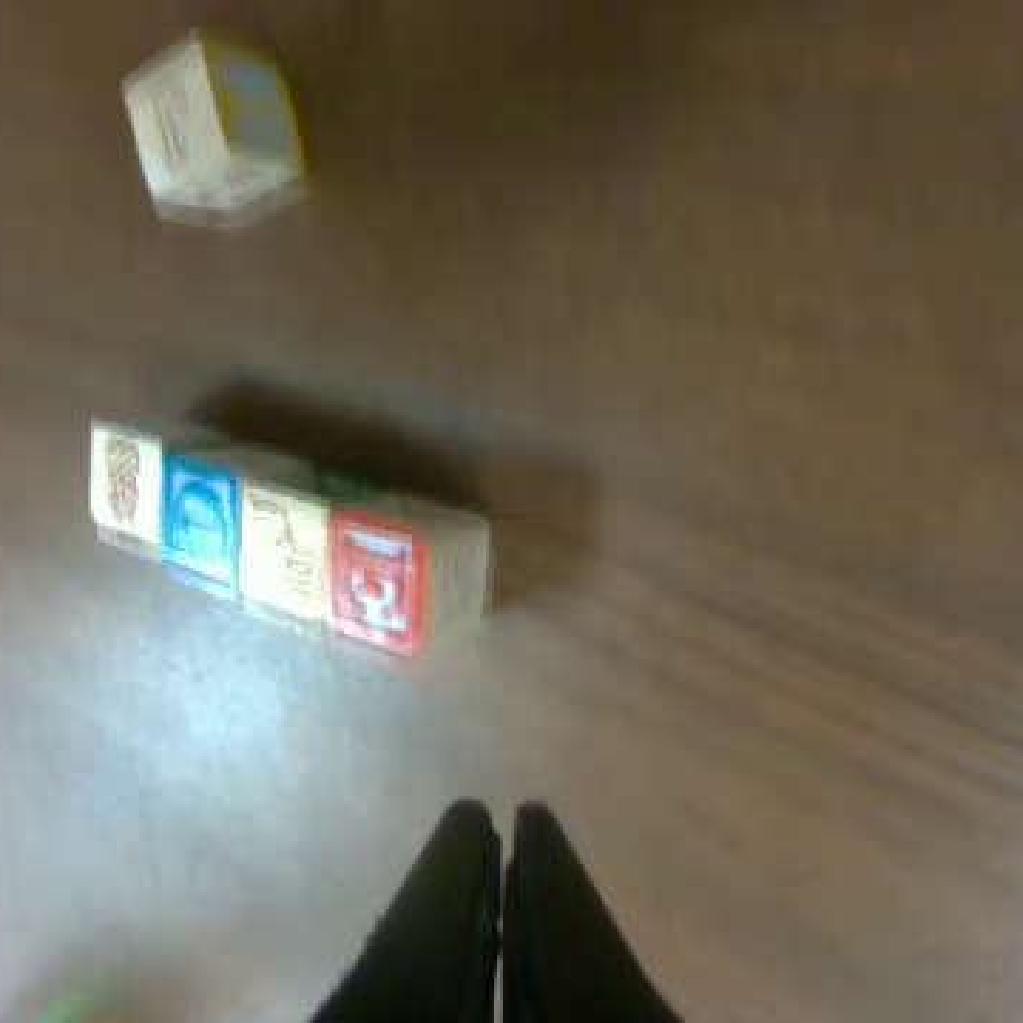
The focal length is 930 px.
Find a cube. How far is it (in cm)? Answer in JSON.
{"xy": [208, 109], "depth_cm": 22.9}
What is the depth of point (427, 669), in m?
0.256
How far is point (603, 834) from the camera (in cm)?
23.4
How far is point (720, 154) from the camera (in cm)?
19.7
